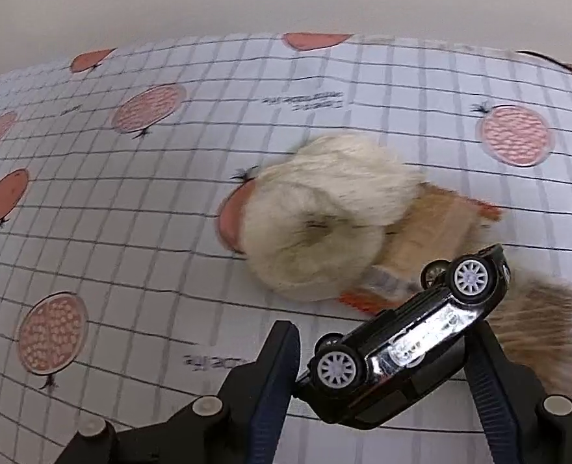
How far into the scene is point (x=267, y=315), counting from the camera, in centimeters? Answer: Depth: 22.8 cm.
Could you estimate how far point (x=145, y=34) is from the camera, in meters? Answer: It's about 0.439 m away.
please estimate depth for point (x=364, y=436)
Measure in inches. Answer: I'd estimate 7.2 in.
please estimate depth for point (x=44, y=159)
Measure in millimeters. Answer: Estimated at 347 mm.
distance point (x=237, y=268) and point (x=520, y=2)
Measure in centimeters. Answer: Somewhere around 37.0 cm.
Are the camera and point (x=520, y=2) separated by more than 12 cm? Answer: Yes.
